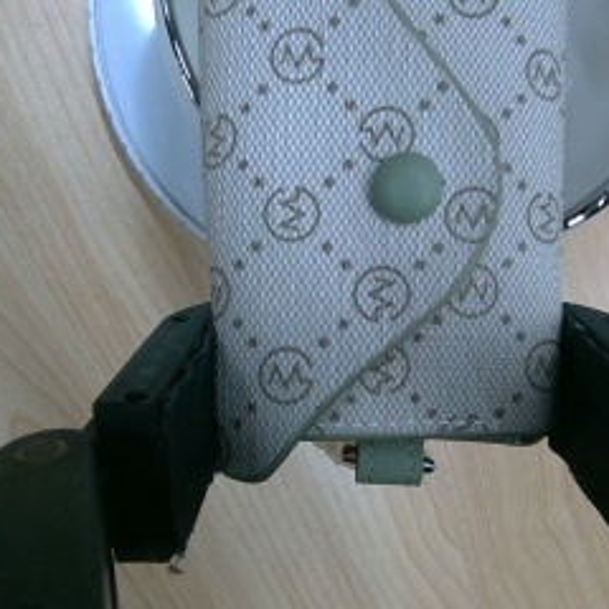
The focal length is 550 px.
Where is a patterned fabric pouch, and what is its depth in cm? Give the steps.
Location: (381, 216)
Opposite edges: (209, 242), (559, 242)
Size in pixels = 559 − 209 = 350 px
Actual size ≈ 5.2 cm
Depth = focal length × actual size / size in pixels = 550 × 5.2 / 350 = 8.2 cm
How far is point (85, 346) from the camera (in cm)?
18.9
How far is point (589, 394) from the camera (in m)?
0.081
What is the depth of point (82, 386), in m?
0.191
